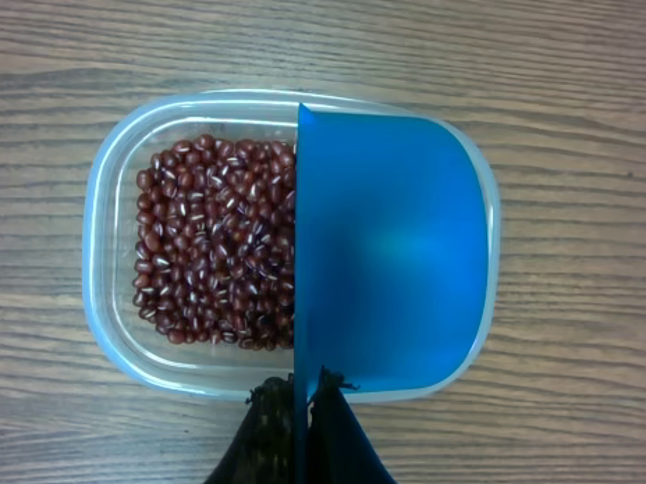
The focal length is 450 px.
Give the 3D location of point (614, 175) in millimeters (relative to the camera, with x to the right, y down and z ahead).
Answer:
(170, -39, 266)

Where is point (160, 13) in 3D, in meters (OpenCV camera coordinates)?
(-0.084, -0.119, 0.229)

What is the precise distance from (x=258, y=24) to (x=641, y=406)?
0.32 m

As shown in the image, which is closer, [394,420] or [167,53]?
[167,53]

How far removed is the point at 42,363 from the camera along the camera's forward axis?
0.764 ft

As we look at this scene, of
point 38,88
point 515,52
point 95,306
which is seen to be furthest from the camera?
point 515,52

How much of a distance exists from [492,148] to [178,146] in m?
0.17

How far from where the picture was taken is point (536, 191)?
260 millimetres

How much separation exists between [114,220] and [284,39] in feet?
0.44

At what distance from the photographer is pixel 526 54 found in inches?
10.03

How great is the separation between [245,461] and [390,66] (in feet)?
0.75

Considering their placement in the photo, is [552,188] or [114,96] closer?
[114,96]

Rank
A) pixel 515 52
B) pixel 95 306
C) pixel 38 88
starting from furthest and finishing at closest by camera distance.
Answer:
pixel 515 52 → pixel 38 88 → pixel 95 306

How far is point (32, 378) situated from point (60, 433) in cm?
3.3

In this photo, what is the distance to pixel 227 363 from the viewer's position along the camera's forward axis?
0.20m

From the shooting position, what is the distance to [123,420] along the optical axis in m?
0.24

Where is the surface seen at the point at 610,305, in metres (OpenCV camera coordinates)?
(0.171, 0.038, 0.270)

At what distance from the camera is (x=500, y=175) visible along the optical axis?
0.843ft

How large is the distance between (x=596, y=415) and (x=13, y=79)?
375 mm

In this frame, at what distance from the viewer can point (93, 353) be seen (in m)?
0.24

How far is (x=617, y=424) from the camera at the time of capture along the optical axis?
276 millimetres

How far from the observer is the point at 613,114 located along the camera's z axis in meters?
0.26

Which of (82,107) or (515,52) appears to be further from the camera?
(515,52)
